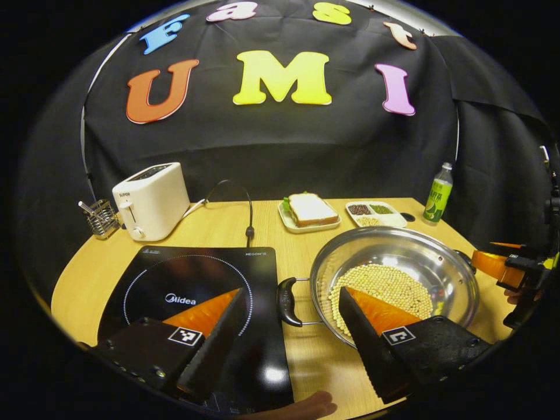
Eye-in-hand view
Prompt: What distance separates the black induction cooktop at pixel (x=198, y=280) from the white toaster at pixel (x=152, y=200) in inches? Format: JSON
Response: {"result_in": 9.6}

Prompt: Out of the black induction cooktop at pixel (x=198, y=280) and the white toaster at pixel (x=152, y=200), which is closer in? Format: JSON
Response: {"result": "black induction cooktop"}

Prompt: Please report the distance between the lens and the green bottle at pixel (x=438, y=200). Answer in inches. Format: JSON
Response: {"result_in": 14.3}

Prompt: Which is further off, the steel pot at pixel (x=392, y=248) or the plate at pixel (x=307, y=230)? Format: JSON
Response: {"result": "plate"}

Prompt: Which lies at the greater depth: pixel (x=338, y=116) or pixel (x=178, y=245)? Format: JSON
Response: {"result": "pixel (x=338, y=116)"}

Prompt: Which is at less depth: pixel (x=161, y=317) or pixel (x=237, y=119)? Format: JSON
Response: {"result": "pixel (x=161, y=317)"}

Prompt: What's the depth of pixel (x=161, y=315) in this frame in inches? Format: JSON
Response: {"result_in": 6.3}

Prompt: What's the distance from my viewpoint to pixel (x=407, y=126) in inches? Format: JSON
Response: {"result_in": 22.1}

